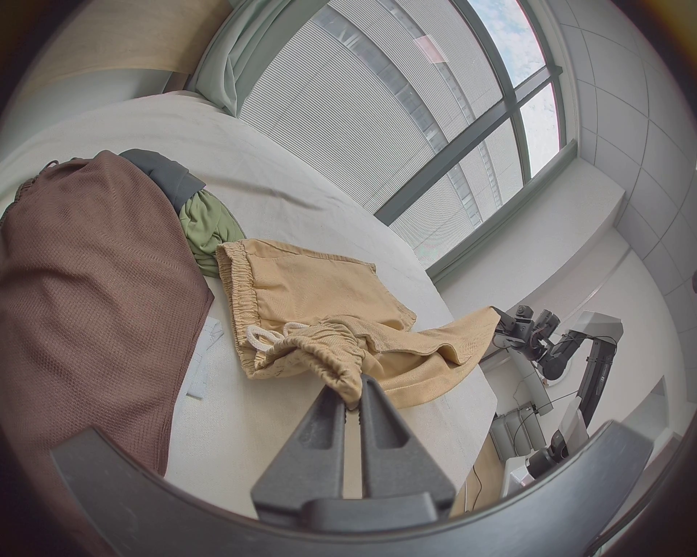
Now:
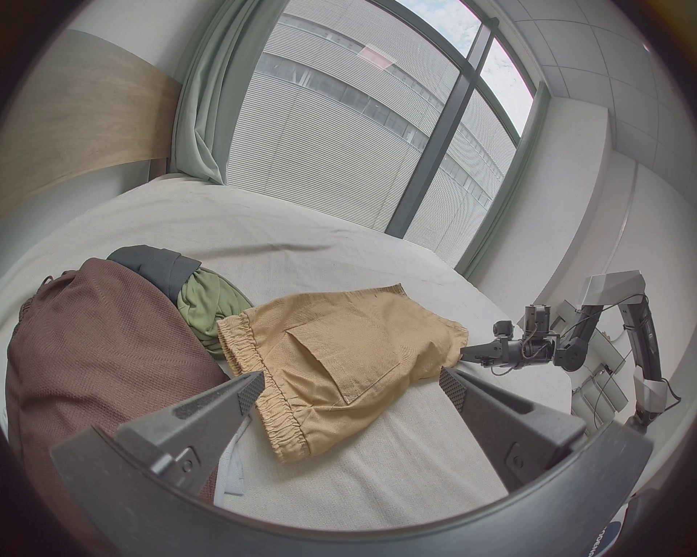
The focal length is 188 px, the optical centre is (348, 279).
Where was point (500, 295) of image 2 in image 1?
[458, 306]
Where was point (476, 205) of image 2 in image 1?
[467, 222]
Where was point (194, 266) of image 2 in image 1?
[199, 186]
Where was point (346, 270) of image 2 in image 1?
[331, 235]
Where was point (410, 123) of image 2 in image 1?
[436, 122]
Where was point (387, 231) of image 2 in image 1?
[376, 214]
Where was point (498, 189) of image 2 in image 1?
[492, 215]
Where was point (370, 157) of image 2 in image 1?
[386, 140]
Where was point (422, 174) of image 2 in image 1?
[428, 174]
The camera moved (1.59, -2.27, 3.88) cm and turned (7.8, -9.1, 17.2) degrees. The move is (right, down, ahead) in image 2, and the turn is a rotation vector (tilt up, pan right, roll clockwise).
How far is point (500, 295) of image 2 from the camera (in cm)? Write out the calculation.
Match in image 1: (458, 306)
Lens distortion: too large to triangulate
Estimated depth ≈ 161.5 cm
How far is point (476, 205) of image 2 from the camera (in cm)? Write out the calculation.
Match in image 1: (467, 222)
Lens distortion: too large to triangulate
Estimated depth ≈ 157.2 cm
